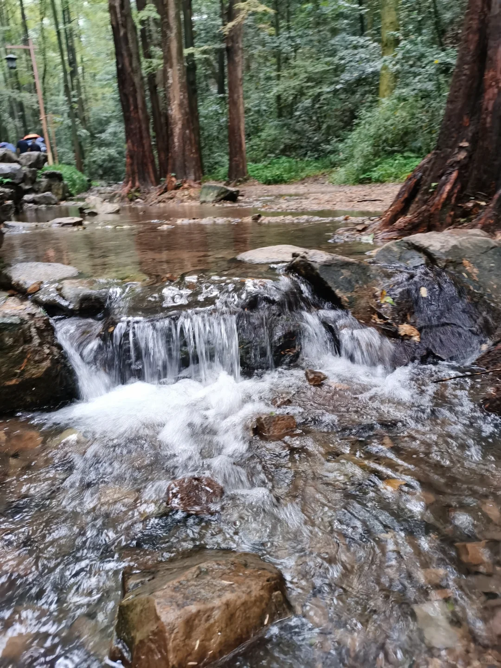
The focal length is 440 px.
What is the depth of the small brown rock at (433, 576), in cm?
188.9
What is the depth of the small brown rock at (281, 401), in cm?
355.3
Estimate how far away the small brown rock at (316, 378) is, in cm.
388.9
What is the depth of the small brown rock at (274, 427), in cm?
315.2
